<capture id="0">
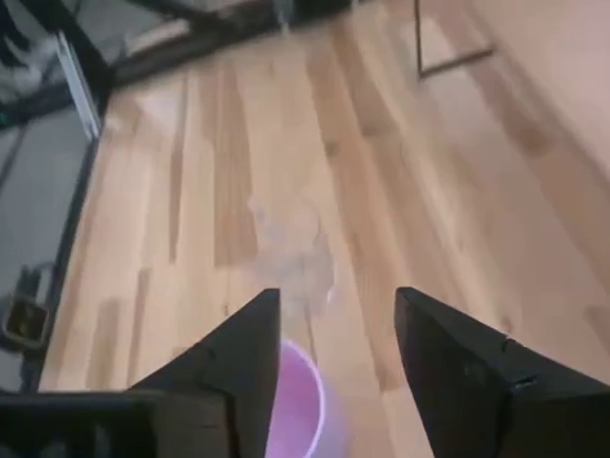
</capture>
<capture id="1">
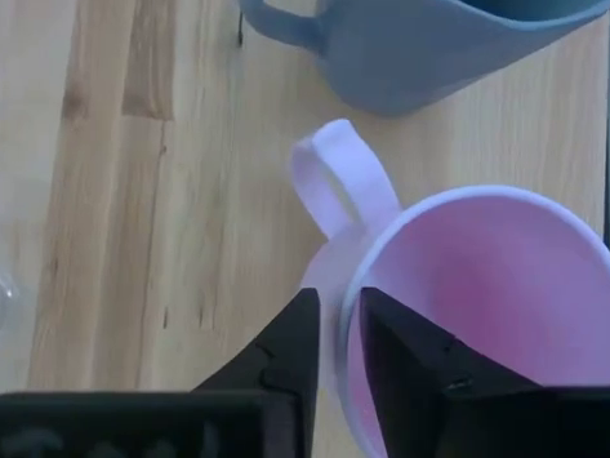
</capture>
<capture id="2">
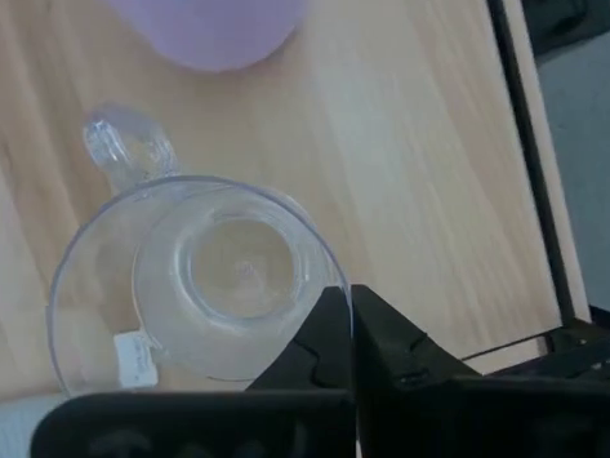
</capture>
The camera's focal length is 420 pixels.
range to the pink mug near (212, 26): 332 mm.
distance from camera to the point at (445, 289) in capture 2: 368 mm.
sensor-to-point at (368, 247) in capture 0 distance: 377 mm.
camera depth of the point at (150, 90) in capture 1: 331 mm.
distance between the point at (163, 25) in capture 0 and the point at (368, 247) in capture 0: 597 mm.
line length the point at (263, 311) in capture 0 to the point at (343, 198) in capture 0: 338 mm.
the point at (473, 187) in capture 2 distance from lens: 360 mm.
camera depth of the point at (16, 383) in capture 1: 297 mm.
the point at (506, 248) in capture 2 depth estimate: 367 mm.
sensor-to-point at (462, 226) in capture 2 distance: 362 mm.
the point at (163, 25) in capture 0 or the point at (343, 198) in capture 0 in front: The point at (343, 198) in capture 0.
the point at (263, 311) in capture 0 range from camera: 88 mm.
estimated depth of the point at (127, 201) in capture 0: 510 mm.
